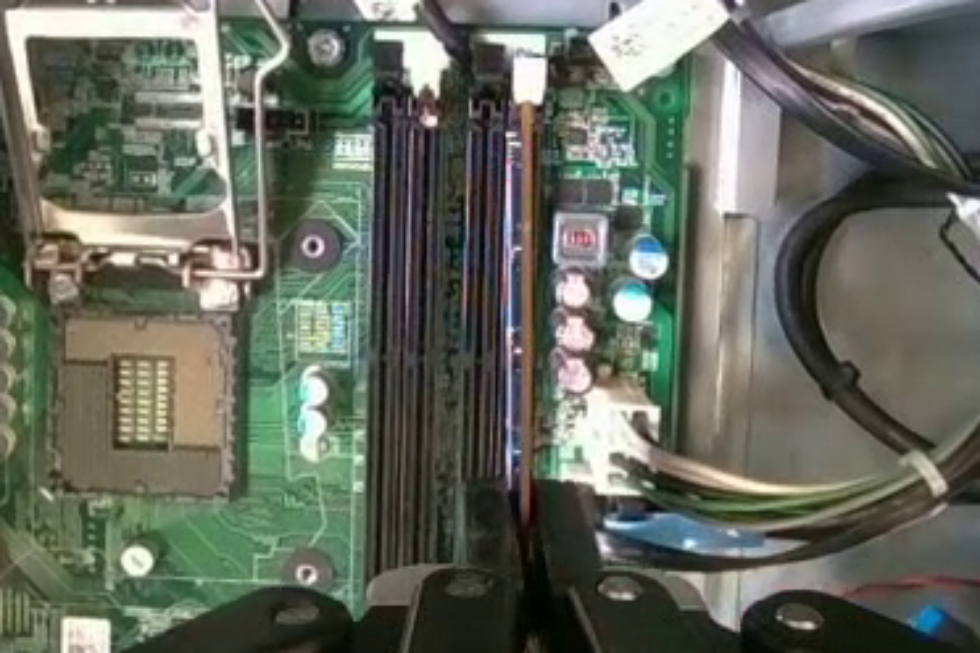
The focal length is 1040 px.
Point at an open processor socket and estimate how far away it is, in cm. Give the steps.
Location: (138, 419)
Edge pixels: (57, 402), (233, 409)
Apparent span = √((233 - 57)² + (409 - 402)²) = 176 px
Actual span ≈ 4.0 cm
Distance = focal length · actual span / apparent span = 1040 · 4.0 / 176 = 23.6 cm
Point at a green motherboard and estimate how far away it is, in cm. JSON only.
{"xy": [304, 419], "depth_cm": 23.1}
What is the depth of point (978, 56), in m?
0.234
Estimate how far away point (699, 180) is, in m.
0.237
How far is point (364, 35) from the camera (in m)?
0.228
